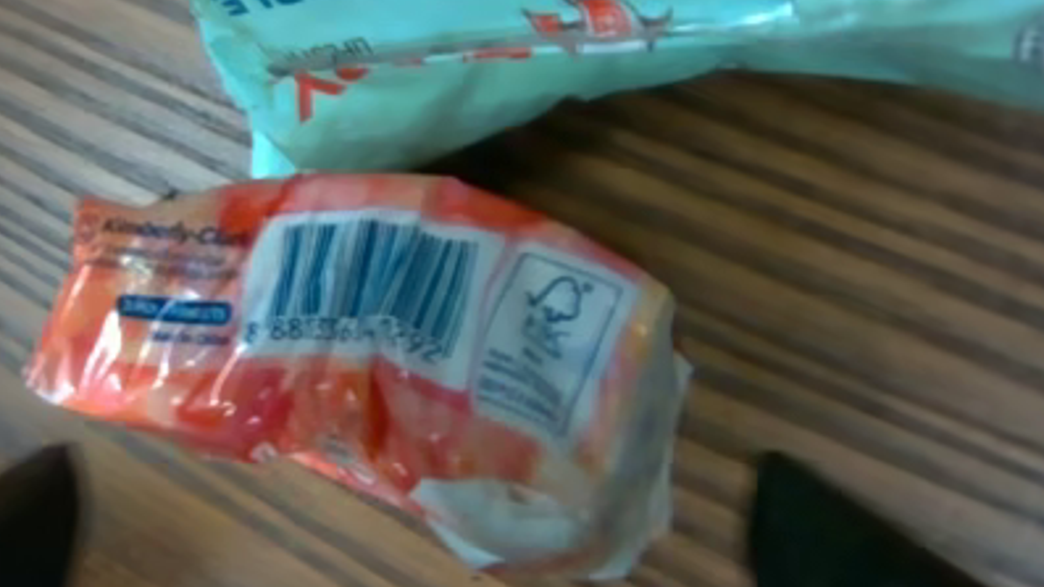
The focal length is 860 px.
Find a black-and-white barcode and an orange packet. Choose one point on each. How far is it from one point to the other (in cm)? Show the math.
Black-and-white barcode: pixel (372, 272), depth ~ 8.8 cm
Orange packet: pixel (364, 325), depth ~ 8.6 cm
Difference across the image ~ 0.5 cm
Depth difference = 8.8 - 8.6 = 0.2 cm
Distance = sqrt(difference across the image**2 + depth difference**2) = sqrt(0.5**2 + 0.2**2) = 0.5 cm
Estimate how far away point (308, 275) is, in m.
0.090
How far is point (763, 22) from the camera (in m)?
0.069
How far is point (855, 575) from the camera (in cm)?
7.1
